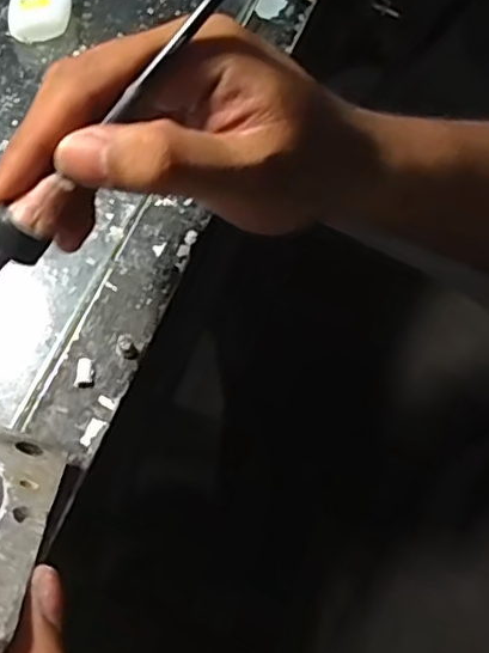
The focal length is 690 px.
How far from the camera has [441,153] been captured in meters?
0.273

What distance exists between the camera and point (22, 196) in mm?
204

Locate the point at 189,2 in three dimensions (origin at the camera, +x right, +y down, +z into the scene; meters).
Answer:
(-0.031, -0.188, 0.372)

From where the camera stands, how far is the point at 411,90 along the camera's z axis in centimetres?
143.1

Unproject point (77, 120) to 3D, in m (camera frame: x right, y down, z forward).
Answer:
(-0.051, -0.063, 0.198)

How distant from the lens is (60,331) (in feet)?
0.990

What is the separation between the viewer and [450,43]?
4.353 ft

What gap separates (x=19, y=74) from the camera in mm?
345

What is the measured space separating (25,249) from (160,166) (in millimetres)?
52

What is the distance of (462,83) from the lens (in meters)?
1.413

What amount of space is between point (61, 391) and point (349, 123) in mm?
160

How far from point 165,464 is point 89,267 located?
0.787 meters

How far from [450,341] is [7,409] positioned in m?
0.372

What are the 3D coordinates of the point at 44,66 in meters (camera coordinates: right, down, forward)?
(-0.109, -0.142, 0.347)

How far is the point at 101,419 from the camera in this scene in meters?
0.292

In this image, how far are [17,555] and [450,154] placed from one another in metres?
0.207

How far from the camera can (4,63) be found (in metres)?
0.348
